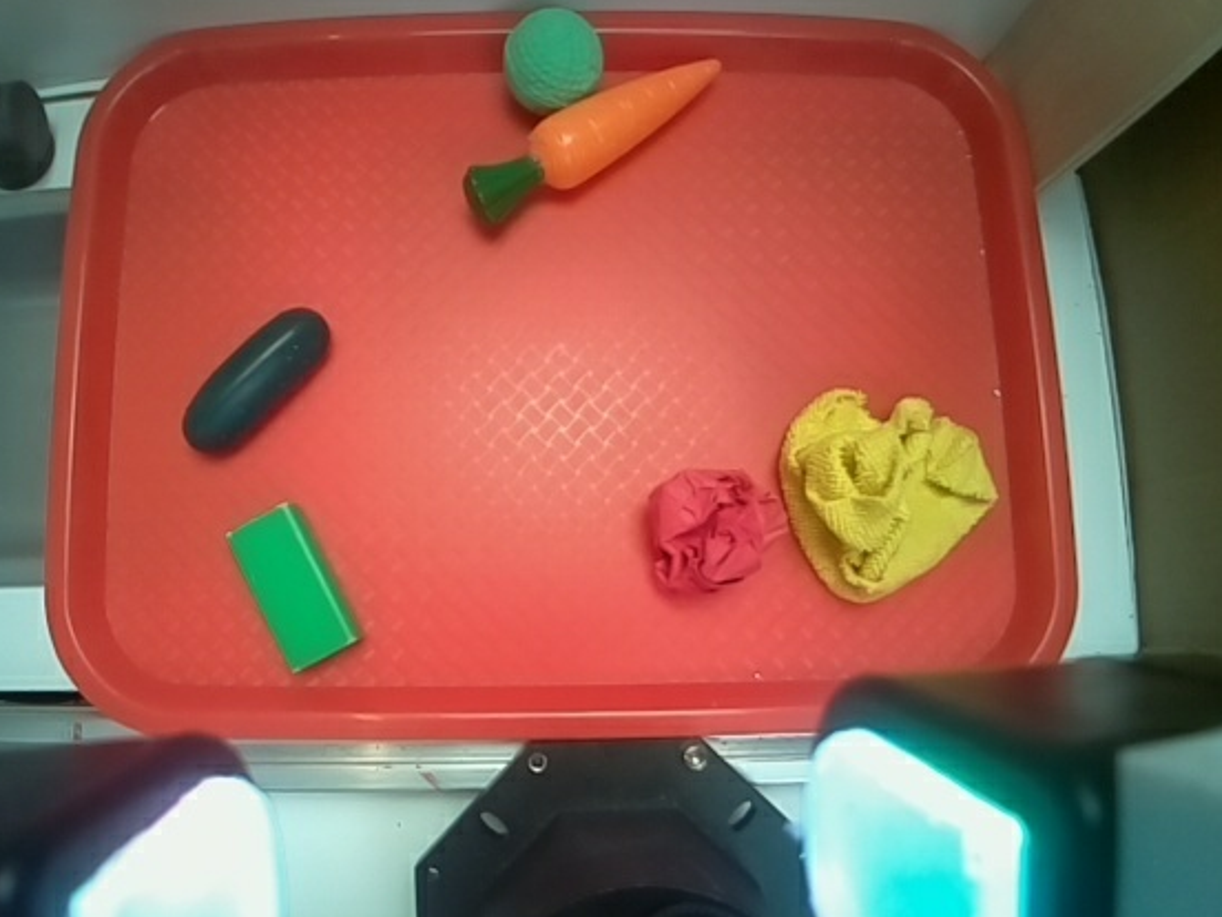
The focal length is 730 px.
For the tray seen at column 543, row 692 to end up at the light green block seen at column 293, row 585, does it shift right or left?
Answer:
left
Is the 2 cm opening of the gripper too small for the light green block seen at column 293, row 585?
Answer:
yep
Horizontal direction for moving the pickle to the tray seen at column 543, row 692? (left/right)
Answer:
right
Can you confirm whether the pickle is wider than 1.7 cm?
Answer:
yep
